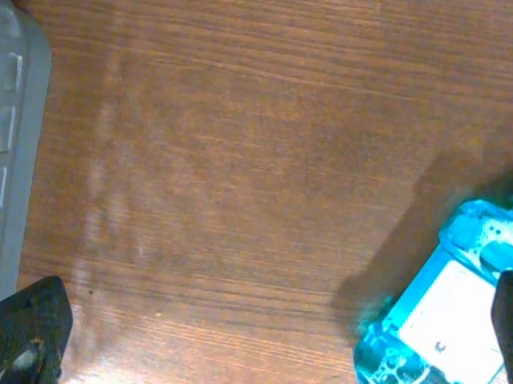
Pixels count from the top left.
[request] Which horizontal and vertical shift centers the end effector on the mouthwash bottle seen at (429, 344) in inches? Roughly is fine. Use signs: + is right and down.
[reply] (3, 6)
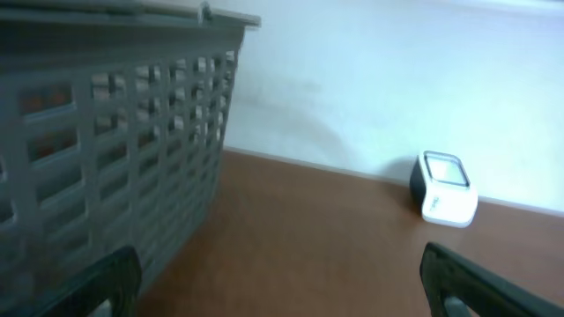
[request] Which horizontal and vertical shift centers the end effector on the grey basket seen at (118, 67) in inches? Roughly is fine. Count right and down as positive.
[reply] (-4, -2)
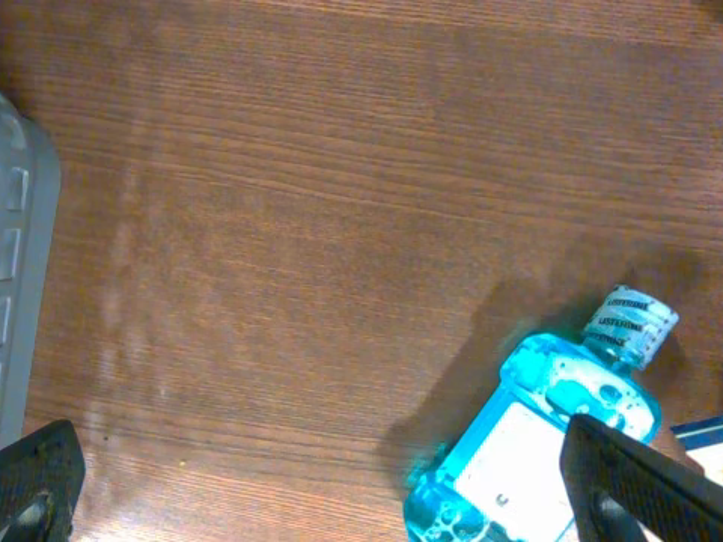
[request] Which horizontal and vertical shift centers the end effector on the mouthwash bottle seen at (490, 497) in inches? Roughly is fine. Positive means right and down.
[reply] (3, 6)
